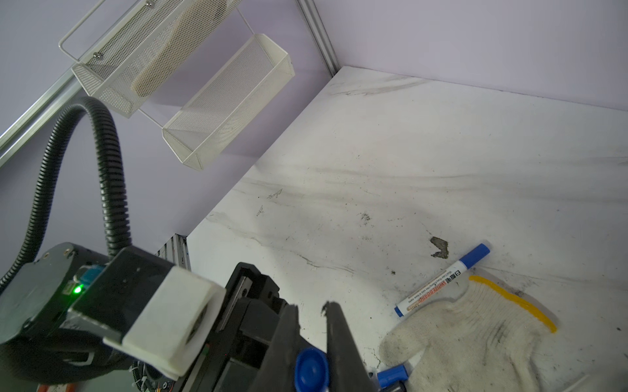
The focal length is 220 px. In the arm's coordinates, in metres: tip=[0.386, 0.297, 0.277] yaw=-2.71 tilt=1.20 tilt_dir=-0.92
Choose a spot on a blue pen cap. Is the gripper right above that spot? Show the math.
Blue pen cap: at (395, 374)
Going straight down, the gripper lands at: (408, 354)
Error right in the picture ≈ -0.018 m
Error up in the picture ≈ -0.018 m
Picture right, in the arm's axes = (cos(yaw), sin(yaw)) = (cos(-2.71), sin(-2.71)) = (-0.908, -0.418)
Picture up, in the arm's axes = (-sin(yaw), cos(yaw)) = (0.418, -0.908)
Move = error right * picture right + error up * picture up = -0.018 * (-0.908, -0.418) + (-0.018) * (0.418, -0.908) = (0.009, 0.024) m
Goal = tip + move = (0.386, 0.297) + (0.009, 0.024) = (0.395, 0.321) m
Length of the move = sqrt(0.009^2 + 0.024^2) = 0.026 m
Lined up (within 0.02 m)? 0.026 >= 0.02, so no
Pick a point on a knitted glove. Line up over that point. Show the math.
Knitted glove: at (478, 335)
Going straight down, the gripper lands at: (408, 354)
Error right in the picture ≈ 0.079 m
Error up in the picture ≈ 0.013 m
Picture right, in the arm's axes = (cos(yaw), sin(yaw)) = (cos(-2.71), sin(-2.71)) = (-0.908, -0.418)
Picture up, in the arm's axes = (-sin(yaw), cos(yaw)) = (0.418, -0.908)
Move = error right * picture right + error up * picture up = 0.079 * (-0.908, -0.418) + 0.013 * (0.418, -0.908) = (-0.066, -0.045) m
Goal = tip + move = (0.386, 0.297) + (-0.066, -0.045) = (0.320, 0.252) m
Length of the move = sqrt((-0.066)^2 + (-0.045)^2) = 0.080 m
Lined up to begin with (within 0.02 m)? 0.080 >= 0.02, so no
